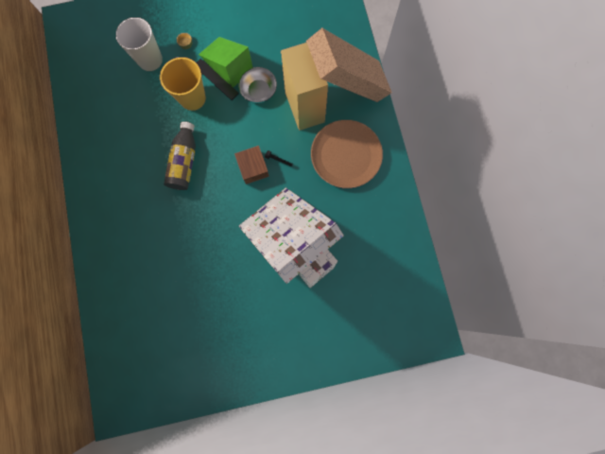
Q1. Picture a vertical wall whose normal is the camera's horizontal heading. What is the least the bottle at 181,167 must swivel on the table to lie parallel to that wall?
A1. 82 degrees

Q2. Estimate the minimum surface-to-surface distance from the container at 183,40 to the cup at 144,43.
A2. 1.8 inches

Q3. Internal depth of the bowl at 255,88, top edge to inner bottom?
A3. 0.9 inches

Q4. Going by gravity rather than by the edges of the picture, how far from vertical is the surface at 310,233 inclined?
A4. 40 degrees

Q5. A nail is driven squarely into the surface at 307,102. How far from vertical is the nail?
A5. 90 degrees

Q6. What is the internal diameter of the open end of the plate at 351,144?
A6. 6.3 inches

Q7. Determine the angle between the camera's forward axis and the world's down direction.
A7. 11 degrees

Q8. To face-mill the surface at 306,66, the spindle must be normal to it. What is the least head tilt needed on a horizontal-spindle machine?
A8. 90 degrees

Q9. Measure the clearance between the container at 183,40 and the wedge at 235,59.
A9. 1.1 inches

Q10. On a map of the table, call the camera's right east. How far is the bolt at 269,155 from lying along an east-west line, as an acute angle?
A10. 25 degrees

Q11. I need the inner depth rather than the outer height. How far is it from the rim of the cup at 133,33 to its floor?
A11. 3.7 inches

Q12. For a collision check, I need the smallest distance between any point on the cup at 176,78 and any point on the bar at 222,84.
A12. 1.1 inches

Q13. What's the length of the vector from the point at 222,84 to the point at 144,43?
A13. 8.5 inches

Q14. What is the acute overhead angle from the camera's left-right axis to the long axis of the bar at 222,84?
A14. 44 degrees

